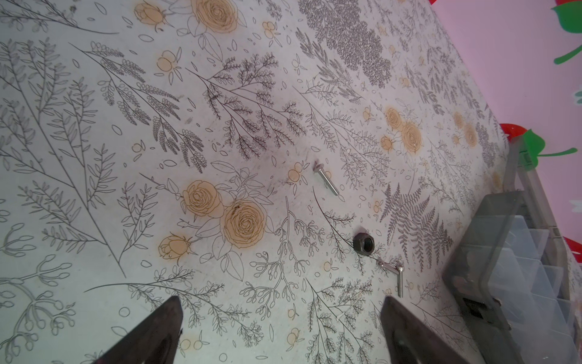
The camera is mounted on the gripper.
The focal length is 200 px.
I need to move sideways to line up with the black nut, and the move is 9.0 centimeters right.
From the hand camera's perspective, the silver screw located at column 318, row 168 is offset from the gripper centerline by 1.0 centimeters up.
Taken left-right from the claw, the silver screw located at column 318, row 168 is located 3.5 centimeters right.
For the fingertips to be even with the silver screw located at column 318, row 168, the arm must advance 13.3 centimeters.
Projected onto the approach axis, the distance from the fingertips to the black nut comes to 11.5 centimeters.
